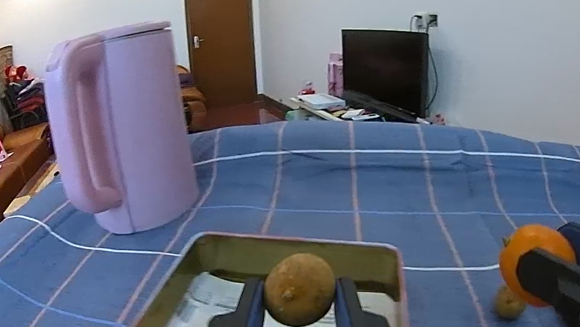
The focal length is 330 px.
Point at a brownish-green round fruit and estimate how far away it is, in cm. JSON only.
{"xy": [300, 290], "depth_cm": 10.8}
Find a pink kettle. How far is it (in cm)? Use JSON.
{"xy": [120, 130], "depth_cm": 27.6}
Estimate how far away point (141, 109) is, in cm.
28.3
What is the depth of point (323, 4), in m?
2.350
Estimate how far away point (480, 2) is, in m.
1.115
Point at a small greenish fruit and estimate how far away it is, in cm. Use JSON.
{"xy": [509, 302], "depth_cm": 19.8}
